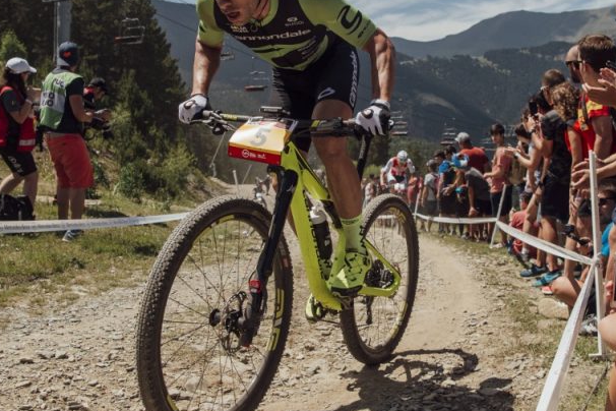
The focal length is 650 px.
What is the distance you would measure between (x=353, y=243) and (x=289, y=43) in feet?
4.64

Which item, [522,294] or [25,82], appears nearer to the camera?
[522,294]

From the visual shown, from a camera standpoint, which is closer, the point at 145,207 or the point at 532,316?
the point at 532,316

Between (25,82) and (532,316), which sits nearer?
(532,316)

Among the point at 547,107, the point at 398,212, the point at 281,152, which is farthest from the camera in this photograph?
the point at 547,107

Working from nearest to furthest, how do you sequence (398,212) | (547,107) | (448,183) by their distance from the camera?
(398,212) < (547,107) < (448,183)

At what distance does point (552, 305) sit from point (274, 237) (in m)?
3.66

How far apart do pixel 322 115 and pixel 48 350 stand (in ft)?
8.83

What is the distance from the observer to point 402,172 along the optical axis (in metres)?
21.5

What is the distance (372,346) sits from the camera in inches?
200

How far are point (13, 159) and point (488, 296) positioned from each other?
21.4ft

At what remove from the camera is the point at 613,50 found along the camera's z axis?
4.70 meters

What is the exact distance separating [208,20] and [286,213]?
4.69 ft

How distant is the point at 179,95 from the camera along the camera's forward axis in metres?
68.3

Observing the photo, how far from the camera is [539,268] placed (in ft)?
29.3

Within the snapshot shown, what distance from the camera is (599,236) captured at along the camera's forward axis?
4799mm

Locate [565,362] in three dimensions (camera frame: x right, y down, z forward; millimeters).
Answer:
(1233, 751, 3017)

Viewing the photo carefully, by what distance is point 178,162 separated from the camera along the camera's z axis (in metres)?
27.1

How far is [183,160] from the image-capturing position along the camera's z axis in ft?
90.9

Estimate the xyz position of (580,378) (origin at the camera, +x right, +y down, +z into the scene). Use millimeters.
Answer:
(1837, 1166, 4237)

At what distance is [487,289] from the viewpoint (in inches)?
301

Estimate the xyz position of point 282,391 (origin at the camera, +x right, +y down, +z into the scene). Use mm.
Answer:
(-172, 1282, 4516)

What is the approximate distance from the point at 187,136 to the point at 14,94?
188ft
